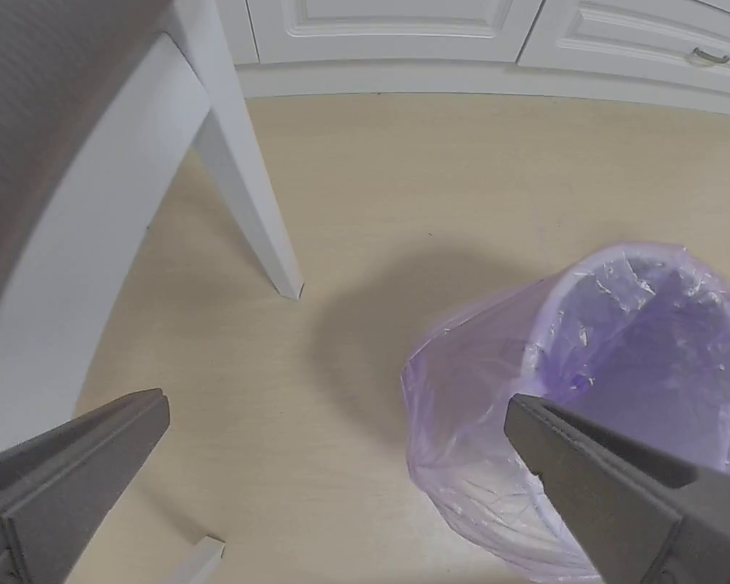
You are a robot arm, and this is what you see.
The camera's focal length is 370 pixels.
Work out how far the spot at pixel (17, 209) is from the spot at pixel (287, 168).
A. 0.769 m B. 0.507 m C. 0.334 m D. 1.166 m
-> B
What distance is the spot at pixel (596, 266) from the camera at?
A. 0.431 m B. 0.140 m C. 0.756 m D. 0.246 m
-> D
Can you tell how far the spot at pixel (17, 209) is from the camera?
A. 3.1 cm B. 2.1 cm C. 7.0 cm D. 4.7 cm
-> D
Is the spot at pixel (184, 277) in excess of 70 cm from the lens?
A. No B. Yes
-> A
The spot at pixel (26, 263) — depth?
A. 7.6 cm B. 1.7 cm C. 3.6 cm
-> A
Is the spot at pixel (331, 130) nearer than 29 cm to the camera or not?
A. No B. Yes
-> A
